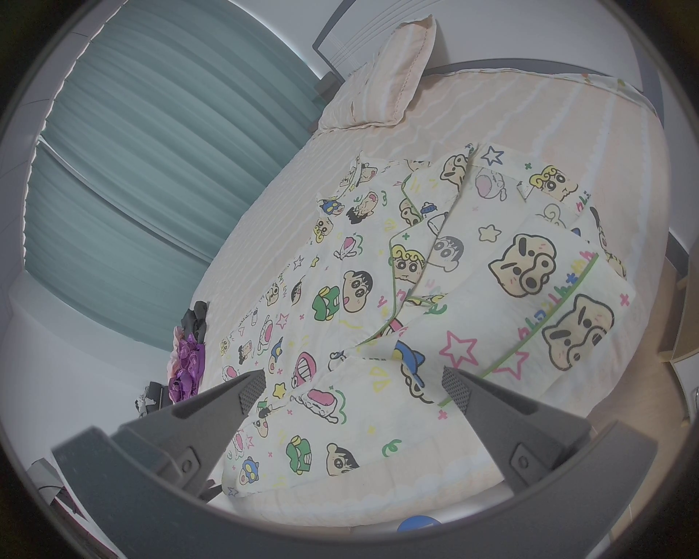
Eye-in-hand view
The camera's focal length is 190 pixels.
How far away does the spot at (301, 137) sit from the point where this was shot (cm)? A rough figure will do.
That's 125 centimetres.
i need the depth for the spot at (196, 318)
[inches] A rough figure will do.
Around 25 inches.
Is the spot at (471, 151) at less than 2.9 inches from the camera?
No
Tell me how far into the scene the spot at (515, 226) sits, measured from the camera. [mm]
Around 137 millimetres.
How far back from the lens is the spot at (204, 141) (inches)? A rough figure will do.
The depth is 37 inches.
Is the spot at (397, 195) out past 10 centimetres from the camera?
Yes
